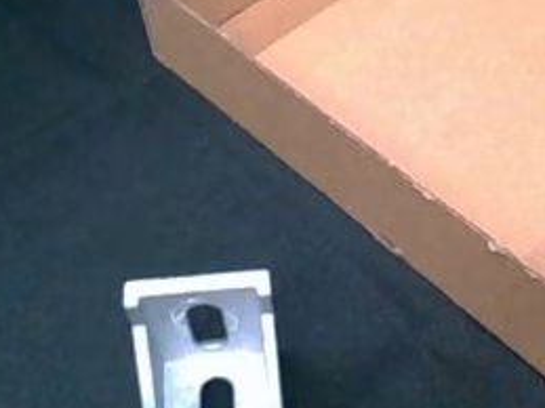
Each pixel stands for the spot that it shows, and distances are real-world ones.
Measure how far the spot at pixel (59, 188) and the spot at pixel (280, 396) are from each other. 0.103 m
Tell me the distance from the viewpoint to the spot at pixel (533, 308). 0.209 m
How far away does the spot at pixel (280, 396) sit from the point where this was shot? 0.226 m
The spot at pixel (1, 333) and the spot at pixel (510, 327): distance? 0.145 m
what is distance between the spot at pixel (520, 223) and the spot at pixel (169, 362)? 0.115 m
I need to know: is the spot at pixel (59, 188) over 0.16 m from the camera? yes
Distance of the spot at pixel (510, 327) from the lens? 0.223 m
